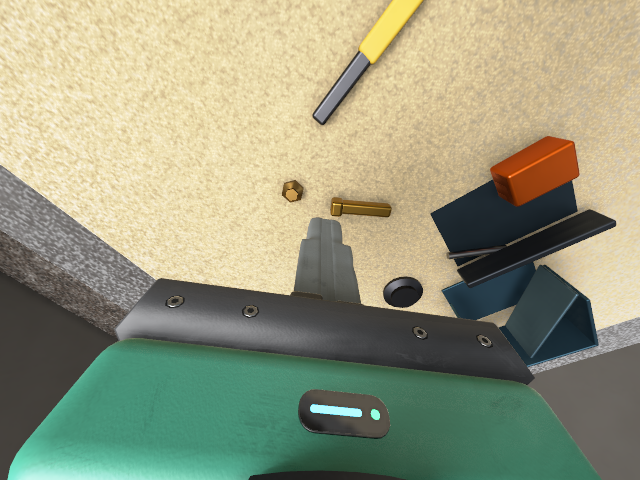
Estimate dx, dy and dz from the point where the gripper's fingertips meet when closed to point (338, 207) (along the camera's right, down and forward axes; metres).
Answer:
(0.015, -0.025, 0.067)

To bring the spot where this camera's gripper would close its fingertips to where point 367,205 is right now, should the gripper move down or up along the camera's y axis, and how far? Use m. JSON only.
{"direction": "up", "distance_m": 0.027}

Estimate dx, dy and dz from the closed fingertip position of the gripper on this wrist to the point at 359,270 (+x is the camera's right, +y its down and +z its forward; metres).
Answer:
(0.044, 0.041, 0.125)

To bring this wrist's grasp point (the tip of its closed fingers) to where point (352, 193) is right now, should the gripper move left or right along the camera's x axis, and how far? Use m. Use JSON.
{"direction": "right", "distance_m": 0.029}

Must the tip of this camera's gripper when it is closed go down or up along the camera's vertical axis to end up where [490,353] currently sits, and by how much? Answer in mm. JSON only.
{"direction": "down", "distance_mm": 39}

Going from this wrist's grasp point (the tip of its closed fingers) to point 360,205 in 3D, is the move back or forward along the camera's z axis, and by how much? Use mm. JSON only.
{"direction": "forward", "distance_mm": 70}

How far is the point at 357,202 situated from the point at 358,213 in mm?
11

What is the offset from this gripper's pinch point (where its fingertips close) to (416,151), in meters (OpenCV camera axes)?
(0.084, -0.073, 0.055)

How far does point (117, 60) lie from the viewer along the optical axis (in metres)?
0.187

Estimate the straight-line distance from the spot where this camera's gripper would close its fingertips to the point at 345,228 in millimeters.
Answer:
99

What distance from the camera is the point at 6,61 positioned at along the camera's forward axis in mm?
188

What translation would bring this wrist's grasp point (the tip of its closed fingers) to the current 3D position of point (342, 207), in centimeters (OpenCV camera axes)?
(1.9, -2.5, 6.8)

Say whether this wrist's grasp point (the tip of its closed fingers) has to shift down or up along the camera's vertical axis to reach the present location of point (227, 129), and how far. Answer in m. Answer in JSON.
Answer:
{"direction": "up", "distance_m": 0.089}

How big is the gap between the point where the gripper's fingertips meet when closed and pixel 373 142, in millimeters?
105

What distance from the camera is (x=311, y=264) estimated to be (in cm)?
11.4

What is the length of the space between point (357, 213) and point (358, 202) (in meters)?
0.011

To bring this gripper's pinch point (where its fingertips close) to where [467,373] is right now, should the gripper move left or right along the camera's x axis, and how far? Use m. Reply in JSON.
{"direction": "right", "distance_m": 0.038}

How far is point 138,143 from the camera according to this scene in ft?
0.717

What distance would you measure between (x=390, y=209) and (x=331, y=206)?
57 mm

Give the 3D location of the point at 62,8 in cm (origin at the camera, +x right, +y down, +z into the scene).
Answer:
(-18.0, -16.2, 17.2)
